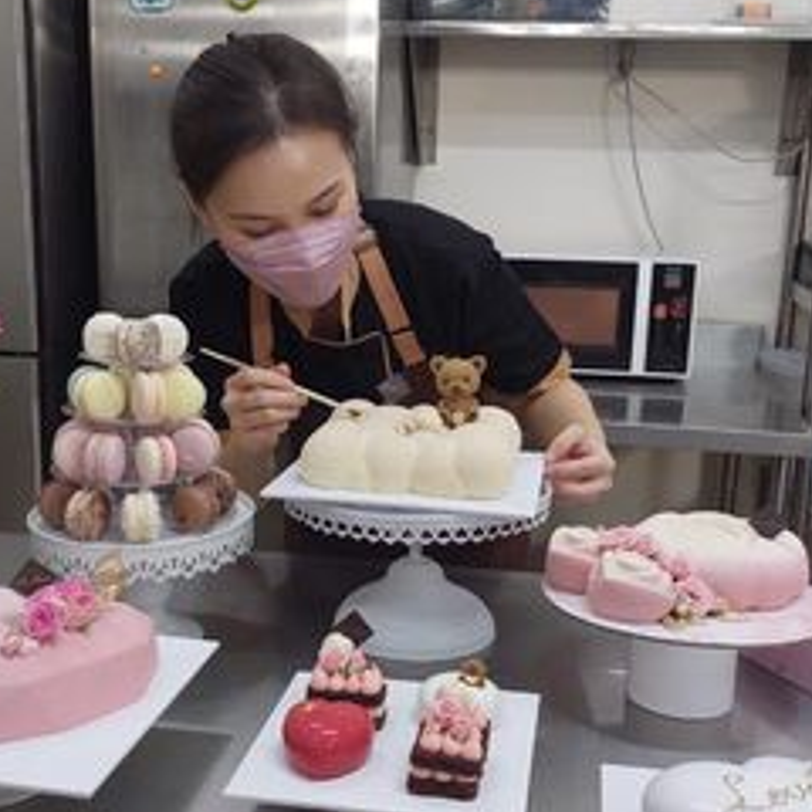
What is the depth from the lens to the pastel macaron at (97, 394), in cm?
104.5
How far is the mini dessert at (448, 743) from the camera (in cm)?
80.5
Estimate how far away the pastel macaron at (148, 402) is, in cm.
104.3
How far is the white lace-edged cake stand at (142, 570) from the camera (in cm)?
103.8
